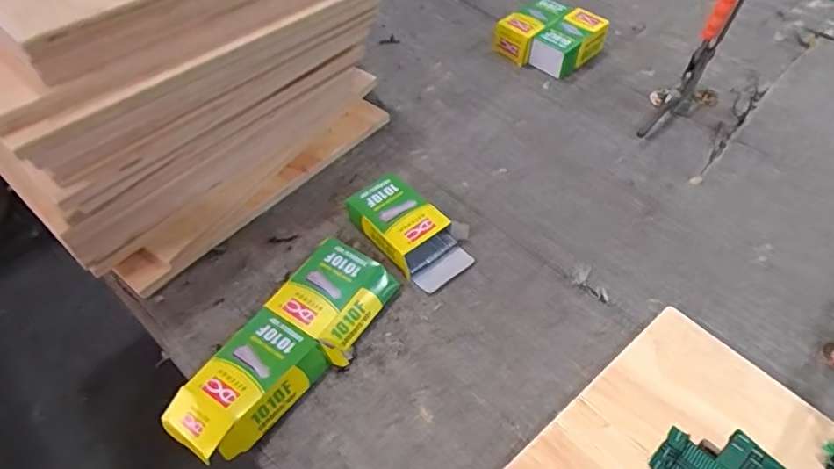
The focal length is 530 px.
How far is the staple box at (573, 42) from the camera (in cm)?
85.2
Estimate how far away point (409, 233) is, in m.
0.614
